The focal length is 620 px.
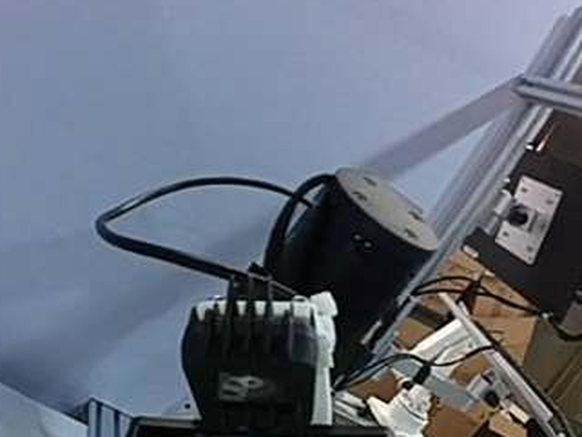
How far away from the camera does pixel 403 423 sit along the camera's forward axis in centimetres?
145.1

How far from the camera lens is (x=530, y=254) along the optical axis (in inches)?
34.00

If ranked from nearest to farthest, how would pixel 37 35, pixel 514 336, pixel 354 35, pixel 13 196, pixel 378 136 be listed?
pixel 37 35, pixel 13 196, pixel 354 35, pixel 378 136, pixel 514 336

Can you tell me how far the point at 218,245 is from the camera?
31.46 inches

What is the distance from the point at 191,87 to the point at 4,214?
0.931 feet

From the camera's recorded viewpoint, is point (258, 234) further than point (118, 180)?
Yes

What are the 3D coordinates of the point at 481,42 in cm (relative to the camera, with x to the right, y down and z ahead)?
(26.9, -24.0, 81.1)

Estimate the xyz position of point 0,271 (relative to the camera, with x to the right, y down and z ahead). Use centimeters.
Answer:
(-37.2, 6.9, 73.3)

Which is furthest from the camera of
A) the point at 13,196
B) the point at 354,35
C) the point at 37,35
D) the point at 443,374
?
the point at 443,374

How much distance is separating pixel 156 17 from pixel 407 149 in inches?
14.66

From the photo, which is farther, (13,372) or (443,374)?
(443,374)

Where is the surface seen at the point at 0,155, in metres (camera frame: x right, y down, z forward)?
(-0.352, -0.078, 0.691)

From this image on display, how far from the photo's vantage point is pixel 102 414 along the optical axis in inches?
32.20

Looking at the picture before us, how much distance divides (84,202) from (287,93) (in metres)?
0.288

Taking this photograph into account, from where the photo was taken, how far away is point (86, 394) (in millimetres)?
818

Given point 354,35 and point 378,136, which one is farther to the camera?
point 378,136

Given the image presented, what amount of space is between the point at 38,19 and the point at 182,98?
7.85 inches

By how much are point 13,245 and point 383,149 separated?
50.1 cm

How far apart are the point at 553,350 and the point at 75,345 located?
4.445m

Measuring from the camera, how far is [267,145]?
77.7cm

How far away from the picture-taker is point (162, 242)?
2.550 ft

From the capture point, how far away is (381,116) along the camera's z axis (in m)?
0.806

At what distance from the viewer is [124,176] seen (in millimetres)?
741
